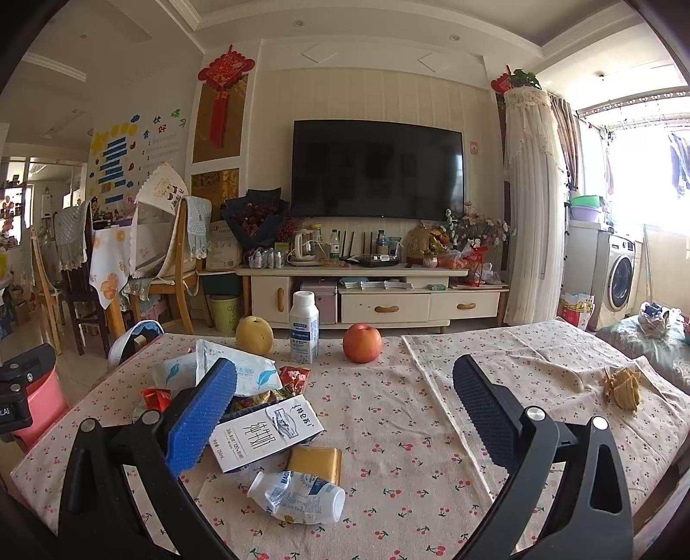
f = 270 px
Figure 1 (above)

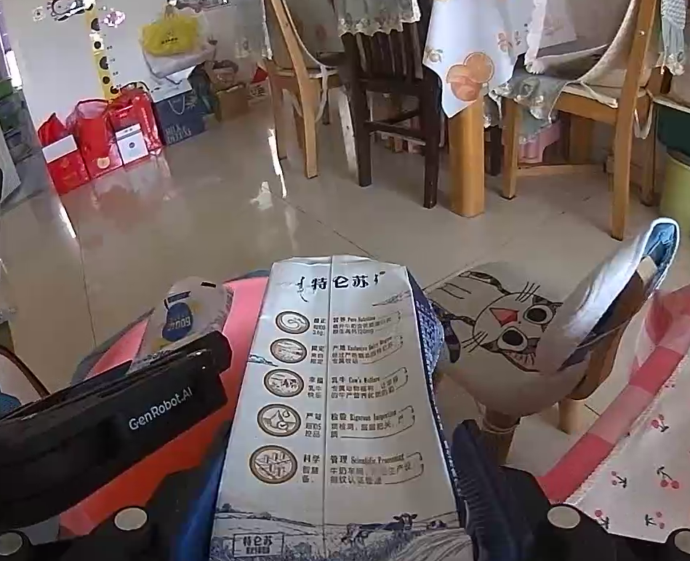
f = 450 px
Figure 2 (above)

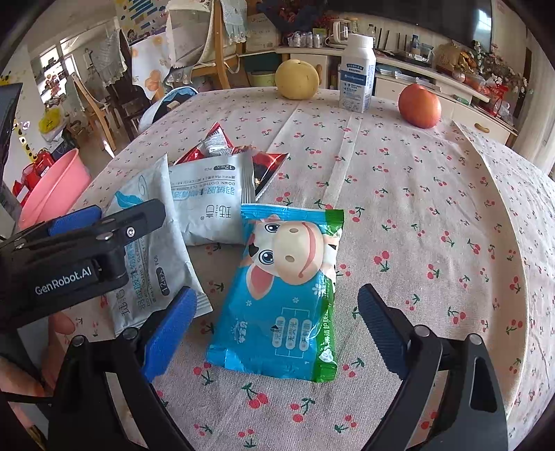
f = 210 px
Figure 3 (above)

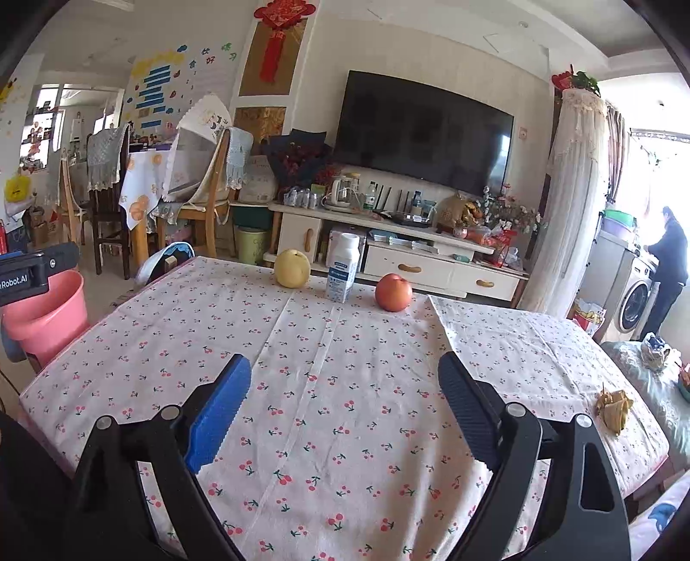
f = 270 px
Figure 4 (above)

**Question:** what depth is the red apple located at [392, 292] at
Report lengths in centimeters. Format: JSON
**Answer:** {"result_cm": 52.5}

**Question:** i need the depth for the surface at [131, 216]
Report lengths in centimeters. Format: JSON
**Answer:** {"result_cm": 108.2}

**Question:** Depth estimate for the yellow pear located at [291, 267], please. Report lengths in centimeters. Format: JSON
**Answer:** {"result_cm": 53.7}

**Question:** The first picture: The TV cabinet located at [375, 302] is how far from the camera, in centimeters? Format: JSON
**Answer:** {"result_cm": 158.5}

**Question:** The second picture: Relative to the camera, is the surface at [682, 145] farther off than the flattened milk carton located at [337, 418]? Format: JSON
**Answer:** {"result": true}

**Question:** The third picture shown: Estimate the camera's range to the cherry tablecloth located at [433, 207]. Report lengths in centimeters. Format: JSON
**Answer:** {"result_cm": 16.9}

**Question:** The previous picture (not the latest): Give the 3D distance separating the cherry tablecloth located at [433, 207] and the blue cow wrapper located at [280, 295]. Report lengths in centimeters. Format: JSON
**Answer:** {"result_cm": 17.0}

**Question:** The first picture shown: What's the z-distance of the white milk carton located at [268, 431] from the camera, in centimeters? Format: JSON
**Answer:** {"result_cm": 25.5}

